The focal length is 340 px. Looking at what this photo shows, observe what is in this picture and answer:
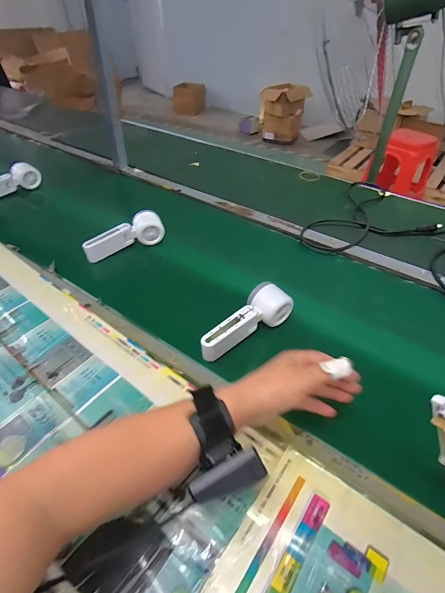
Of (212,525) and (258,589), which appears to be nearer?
(258,589)

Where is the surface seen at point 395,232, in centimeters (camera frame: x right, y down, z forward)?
(38.6, -14.4, 75.8)

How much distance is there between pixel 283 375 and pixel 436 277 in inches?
19.30

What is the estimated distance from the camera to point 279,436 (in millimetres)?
407

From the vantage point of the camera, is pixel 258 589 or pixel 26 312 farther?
pixel 26 312

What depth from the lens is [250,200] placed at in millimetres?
1043

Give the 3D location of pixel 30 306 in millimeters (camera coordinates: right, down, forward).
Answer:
(-320, 16, 564)

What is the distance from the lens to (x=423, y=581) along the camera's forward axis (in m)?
0.308

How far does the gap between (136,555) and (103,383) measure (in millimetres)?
204

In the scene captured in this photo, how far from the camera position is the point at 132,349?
500mm

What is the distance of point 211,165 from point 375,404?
81.0 centimetres

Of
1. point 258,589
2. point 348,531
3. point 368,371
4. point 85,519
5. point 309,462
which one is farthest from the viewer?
point 368,371

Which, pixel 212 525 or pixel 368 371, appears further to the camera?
pixel 368 371

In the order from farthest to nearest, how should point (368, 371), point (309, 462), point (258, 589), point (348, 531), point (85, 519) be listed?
point (368, 371) > point (309, 462) > point (348, 531) > point (258, 589) > point (85, 519)

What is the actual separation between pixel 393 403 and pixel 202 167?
828 mm

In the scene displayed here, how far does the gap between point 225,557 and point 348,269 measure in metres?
0.520

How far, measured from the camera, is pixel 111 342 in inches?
19.99

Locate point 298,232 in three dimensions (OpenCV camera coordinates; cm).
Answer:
(17.1, -14.5, 76.2)

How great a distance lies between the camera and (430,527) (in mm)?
338

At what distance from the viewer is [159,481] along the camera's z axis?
284mm

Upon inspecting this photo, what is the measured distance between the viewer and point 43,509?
0.772 feet

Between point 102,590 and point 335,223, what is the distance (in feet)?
2.438

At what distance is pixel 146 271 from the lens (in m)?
0.717
